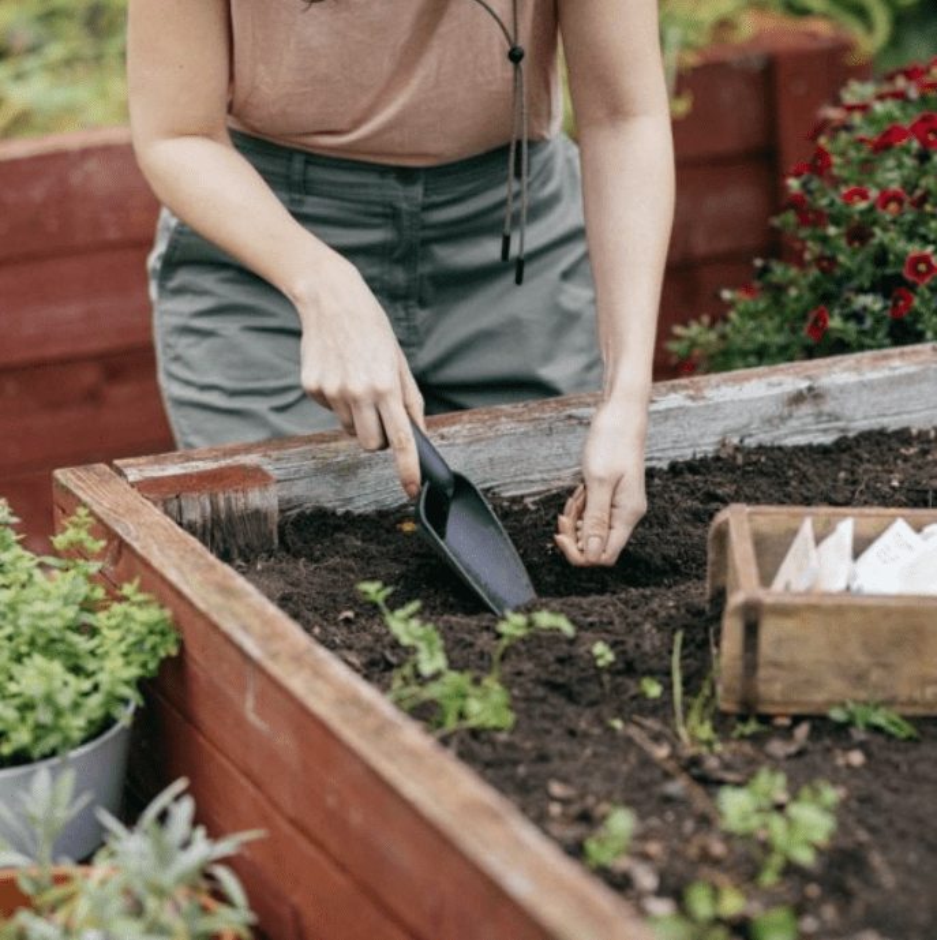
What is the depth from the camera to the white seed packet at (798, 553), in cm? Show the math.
Edges: (810, 518), (774, 591)
Actual span across the line of sight ≈ 6.5 cm
Span in pixels = sqrt((810 - 774)^2 + (591 - 518)^2) = 81 px
Focal length ≈ 2540 px
Depth = focal length * actual span / span in pixels = 2540 * 6.5 / 81 = 203.8 cm
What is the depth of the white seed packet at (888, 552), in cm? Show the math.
Edges: (852, 571), (936, 571)
Actual span across the line of sight ≈ 6.9 cm
Span in pixels = 936 - 852 = 84 px
Depth = focal length * actual span / span in pixels = 2540 * 6.9 / 84 = 208.6 cm
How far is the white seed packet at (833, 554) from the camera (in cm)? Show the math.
Edges: (839, 521), (834, 592)
Actual span across the line of sight ≈ 5.6 cm
Span in pixels = sqrt((839 - 834)^2 + (592 - 521)^2) = 71 px
Depth = focal length * actual span / span in pixels = 2540 * 5.6 / 71 = 200.3 cm
